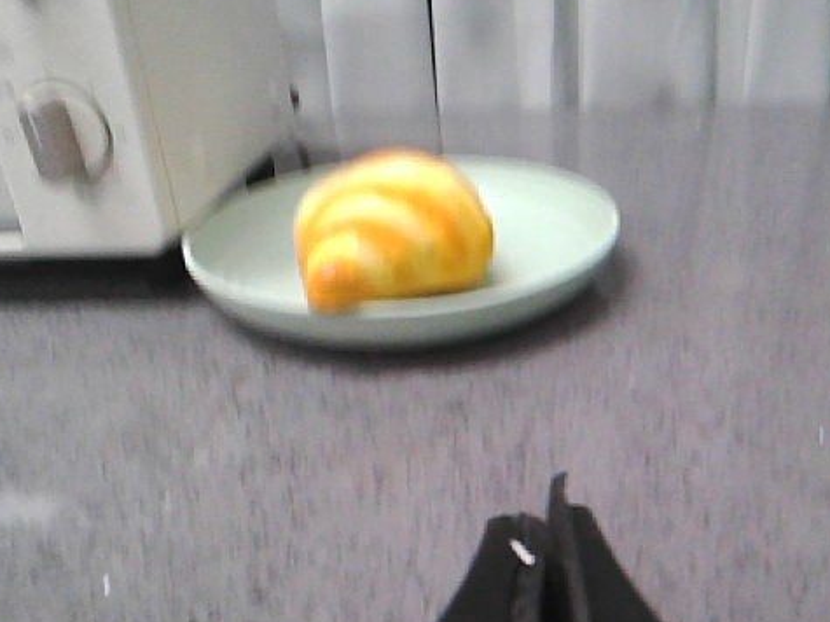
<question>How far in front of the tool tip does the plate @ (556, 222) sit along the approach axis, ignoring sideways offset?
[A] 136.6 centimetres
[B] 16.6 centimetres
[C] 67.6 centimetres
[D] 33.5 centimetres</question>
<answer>D</answer>
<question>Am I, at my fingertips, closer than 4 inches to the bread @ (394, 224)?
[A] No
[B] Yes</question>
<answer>A</answer>
